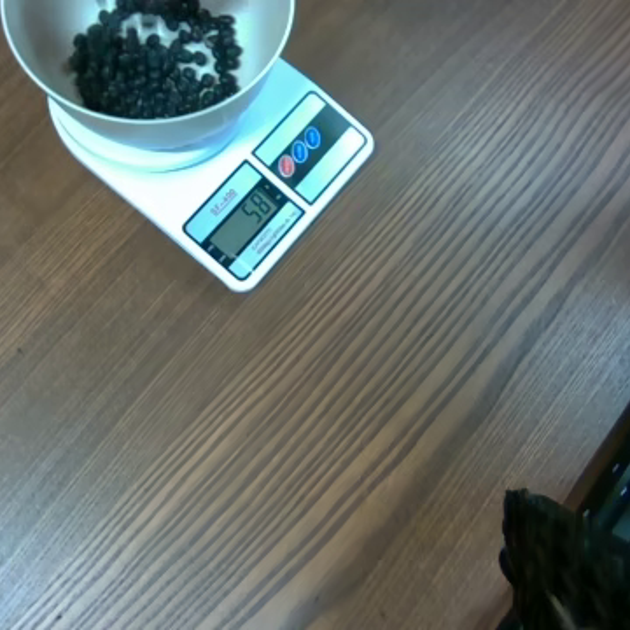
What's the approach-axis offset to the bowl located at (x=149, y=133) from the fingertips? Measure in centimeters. About 26.0 cm
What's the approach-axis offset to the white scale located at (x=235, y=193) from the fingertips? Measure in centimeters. About 31.1 cm
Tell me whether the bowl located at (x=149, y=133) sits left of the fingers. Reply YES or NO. YES
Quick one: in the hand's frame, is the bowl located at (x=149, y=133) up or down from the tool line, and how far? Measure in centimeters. Up by 2.5 cm
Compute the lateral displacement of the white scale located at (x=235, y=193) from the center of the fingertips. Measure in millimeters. Left by 10 mm
